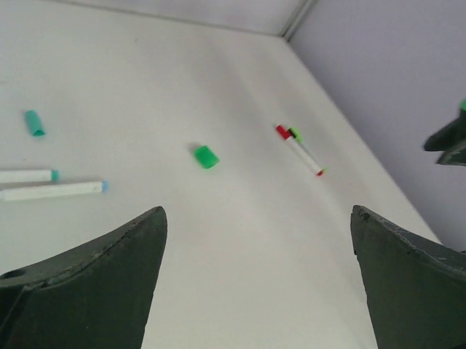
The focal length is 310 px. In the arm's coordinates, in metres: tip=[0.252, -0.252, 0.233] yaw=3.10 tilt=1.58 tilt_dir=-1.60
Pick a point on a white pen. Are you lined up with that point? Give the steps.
White pen: at (28, 193)
Where the gripper would land if lowered vertically: (143, 326)
Error right in the image ≈ -0.140 m
Error up in the image ≈ 0.102 m
Image right, in the arm's axes = (cos(yaw), sin(yaw)) = (cos(3.10), sin(3.10)) = (-0.999, 0.042)
Image up, in the arm's axes = (-sin(yaw), cos(yaw)) = (-0.042, -0.999)
Move = error right × image right + error up × image up = -0.140 × (-0.999, 0.042) + 0.102 × (-0.042, -0.999) = (0.136, -0.108) m
Goal = tip + move = (0.252, -0.252) + (0.136, -0.108) = (0.388, -0.360) m
Length of the move = √(0.136² + (-0.108)²) = 0.174 m
Lined up (within 0.02 m)? 0.174 ≥ 0.02, so no
